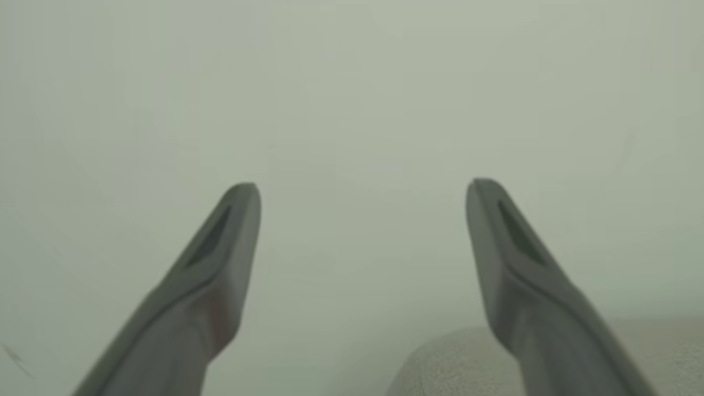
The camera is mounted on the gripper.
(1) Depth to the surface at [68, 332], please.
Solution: 699 millimetres
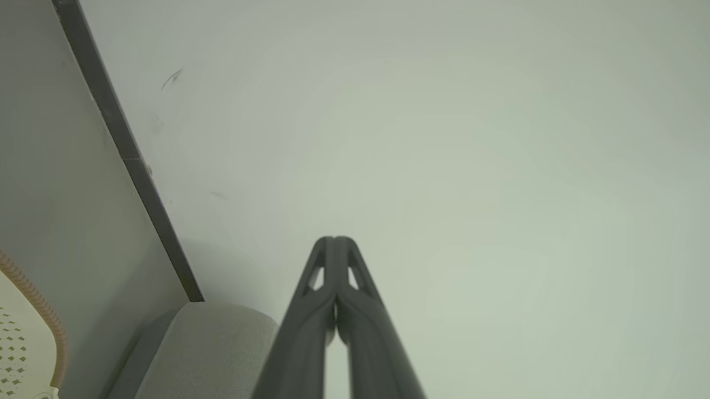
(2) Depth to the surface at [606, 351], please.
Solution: 590 millimetres
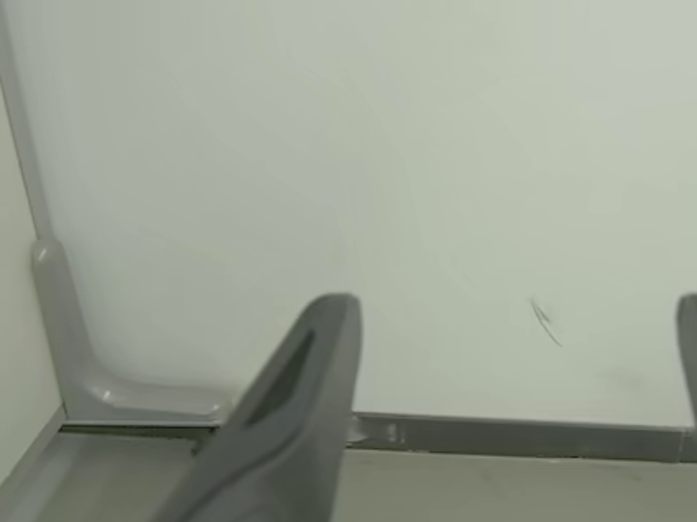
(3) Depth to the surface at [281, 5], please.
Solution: 742 millimetres
